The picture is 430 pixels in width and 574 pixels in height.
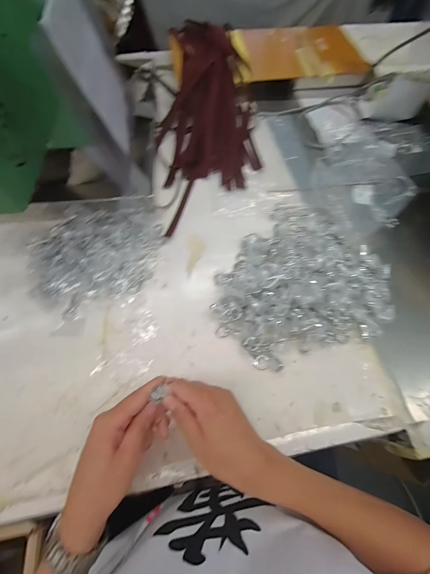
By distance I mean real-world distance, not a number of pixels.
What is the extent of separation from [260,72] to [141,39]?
1115 mm

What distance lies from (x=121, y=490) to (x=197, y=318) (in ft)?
0.86

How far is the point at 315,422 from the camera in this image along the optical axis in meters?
0.39

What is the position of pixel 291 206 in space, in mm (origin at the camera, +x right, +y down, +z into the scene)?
(171, -179, 580)

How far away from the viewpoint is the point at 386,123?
2.322 ft

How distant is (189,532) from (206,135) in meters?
0.77

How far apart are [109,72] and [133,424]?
1.867 ft

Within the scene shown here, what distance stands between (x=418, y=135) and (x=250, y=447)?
2.689 feet

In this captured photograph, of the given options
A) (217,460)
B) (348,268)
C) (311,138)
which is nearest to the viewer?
(217,460)

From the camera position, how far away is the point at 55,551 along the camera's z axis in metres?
0.26

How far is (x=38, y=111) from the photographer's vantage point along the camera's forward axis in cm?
38.5

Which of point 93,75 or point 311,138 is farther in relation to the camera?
point 311,138

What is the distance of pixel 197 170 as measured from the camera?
639mm

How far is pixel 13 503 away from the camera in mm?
343

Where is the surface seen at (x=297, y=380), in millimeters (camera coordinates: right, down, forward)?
(134, 151, 423)

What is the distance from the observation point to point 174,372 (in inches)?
16.83

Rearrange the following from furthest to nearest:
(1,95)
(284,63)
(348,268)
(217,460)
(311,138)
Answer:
(284,63)
(311,138)
(348,268)
(1,95)
(217,460)

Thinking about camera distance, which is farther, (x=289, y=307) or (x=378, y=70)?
(x=378, y=70)

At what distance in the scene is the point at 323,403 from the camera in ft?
1.33

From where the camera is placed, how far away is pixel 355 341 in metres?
0.44

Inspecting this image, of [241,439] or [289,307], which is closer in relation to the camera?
[241,439]

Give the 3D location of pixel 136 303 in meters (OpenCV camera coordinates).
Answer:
(-0.145, 0.029, 0.480)

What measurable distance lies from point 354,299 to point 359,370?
0.388 ft
